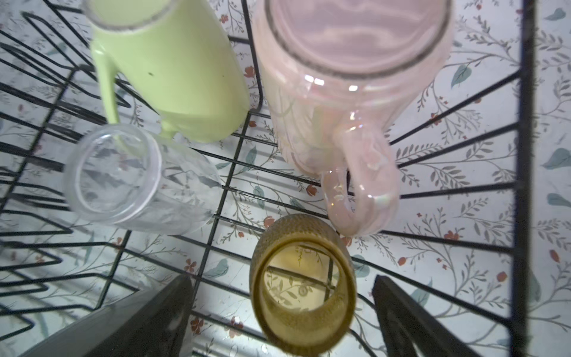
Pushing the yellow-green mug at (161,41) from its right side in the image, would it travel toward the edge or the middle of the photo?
the edge
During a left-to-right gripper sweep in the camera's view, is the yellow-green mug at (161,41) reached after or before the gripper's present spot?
before
